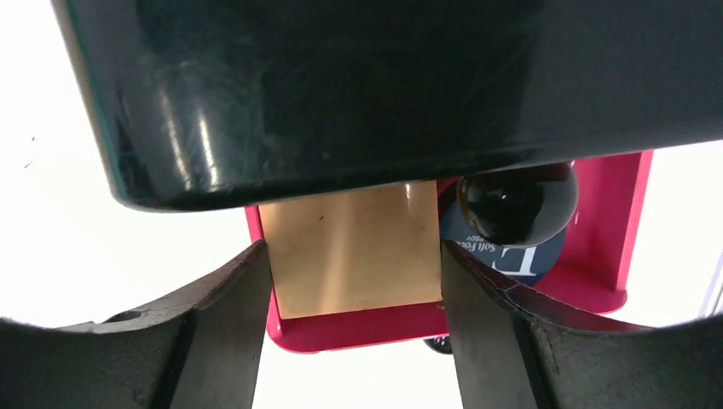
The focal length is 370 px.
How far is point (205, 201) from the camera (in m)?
0.066
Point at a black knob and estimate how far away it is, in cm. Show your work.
Location: (518, 204)
Edges: (465, 215), (576, 200)
Size in pixels = sqrt((576 - 465)^2 + (215 - 200)^2) = 112 px
Actual size: about 2.8 cm
Depth = focal length * actual size / size in pixels = 370 * 2.8 / 112 = 9.2 cm
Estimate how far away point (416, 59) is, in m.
0.062
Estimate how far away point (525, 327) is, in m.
0.069
